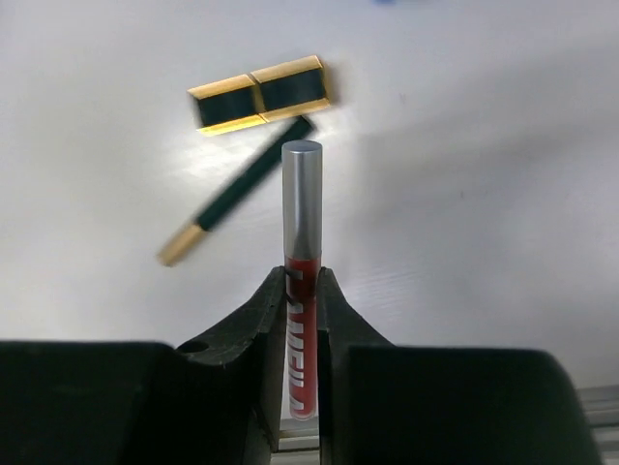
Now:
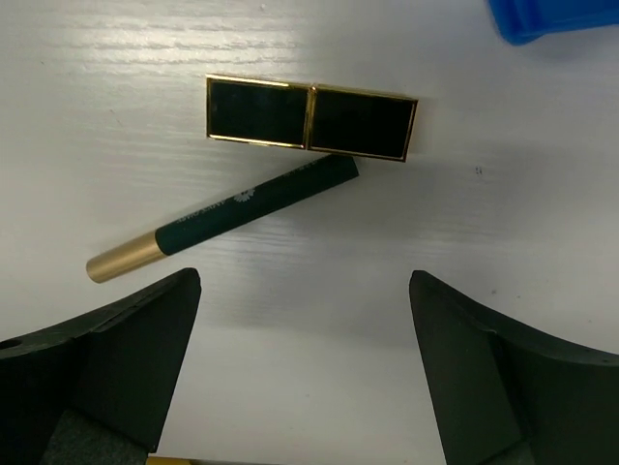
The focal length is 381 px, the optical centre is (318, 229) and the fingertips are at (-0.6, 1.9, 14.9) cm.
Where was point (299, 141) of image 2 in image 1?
[257, 115]
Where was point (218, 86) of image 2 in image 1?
[203, 101]
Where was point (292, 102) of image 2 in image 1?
[245, 92]
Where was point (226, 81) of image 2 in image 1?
[206, 95]
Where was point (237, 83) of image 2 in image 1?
[212, 94]
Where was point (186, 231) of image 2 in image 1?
[214, 208]
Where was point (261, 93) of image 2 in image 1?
[227, 95]
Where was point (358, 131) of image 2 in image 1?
[291, 94]
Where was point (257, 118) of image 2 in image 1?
[229, 111]
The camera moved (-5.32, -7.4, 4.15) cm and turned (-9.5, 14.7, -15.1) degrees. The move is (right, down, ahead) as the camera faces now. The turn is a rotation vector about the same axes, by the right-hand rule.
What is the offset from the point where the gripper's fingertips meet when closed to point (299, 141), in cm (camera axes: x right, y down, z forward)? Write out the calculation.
In image 1: (257, 115)
Lens distortion: small
Corrected for the turn = (257, 115) rotated by (9.5, -14.7, 15.1) degrees = (189, 3)
Disparity in y = 3 − 141 = -138 px
Pixels from centre = 3 − 229 = -226 px
Depth = (focal length × move down − pixels from centre × move ahead) ÷ disparity = (381 × (-7.4) − (-226) × 4.15) ÷ (-138) = (-2819.4 − (-937.9)) ÷ (-138) = -1881.5 ÷ (-138) = 13.6 cm
Right of the camera = (x − centre x) × depth ÷ focal length = (299 − 318) × 13.6 ÷ 381 = -0.7 cm
Down from the camera = (y − centre y) × depth ÷ focal length = (141 − 229) × 13.6 ÷ 381 = -3.1 cm
From the fingertips = (right, down, depth) − fingertips = (-0.7, -3.1, 13.6) − (-0.6, 1.9, 14.9) = (-0.1, -5.0, -1.3) cm
Between the fingers? no
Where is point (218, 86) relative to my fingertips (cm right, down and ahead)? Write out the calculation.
In image 1: (203, 101)
Lens distortion: small
Corrected for the turn = (203, 101) rotated by (9.5, -14.7, 15.1) degrees = (127, -40)
Disparity in y = -40 − 86 = -126 px
Pixels from centre = -40 − 229 = -269 px
Depth = (focal length × move down − pixels from centre × move ahead) ÷ disparity = (381 × (-7.4) − (-269) × 4.15) ÷ (-126) = (-2819.4 − (-1116.35)) ÷ (-126) = -1703.05 ÷ (-126) = 13.5 cm
Right of the camera = (x − centre x) × depth ÷ focal length = (218 − 318) × 13.5 ÷ 381 = -3.5 cm
Down from the camera = (y − centre y) × depth ÷ focal length = (86 − 229) × 13.5 ÷ 381 = -5.1 cm
From the fingertips = (right, down, depth) − fingertips = (-3.5, -5.1, 13.5) − (-0.6, 1.9, 14.9) = (-2.9, -7.0, -1.4) cm
Between the fingers? no
